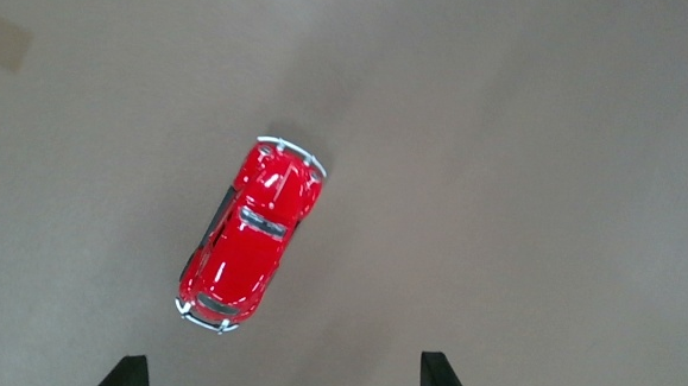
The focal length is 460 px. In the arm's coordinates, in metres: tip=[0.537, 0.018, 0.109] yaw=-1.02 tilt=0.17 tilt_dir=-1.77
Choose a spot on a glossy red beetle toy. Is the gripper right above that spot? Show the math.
Glossy red beetle toy: at (226, 276)
Spot straight below the gripper: (276, 273)
Offset right in the picture ≈ -0.026 m
Offset up in the picture ≈ 0.001 m
Picture right, in the arm's axes = (cos(yaw), sin(yaw)) = (cos(-1.02), sin(-1.02)) = (0.523, -0.852)
Picture up, in the arm's axes = (-sin(yaw), cos(yaw)) = (0.852, 0.523)
Move = offset right × picture right + offset up × picture up = -0.026 × (0.523, -0.852) + 0.001 × (0.852, 0.523) = (-0.013, 0.023) m
New position = tip + move = (0.537, 0.018) + (-0.013, 0.023) = (0.524, 0.041) m
Distance to move = √((-0.013)² + 0.023²) = 0.026 m
Lined up (within 0.02 m)? 0.026 ≥ 0.02, so no
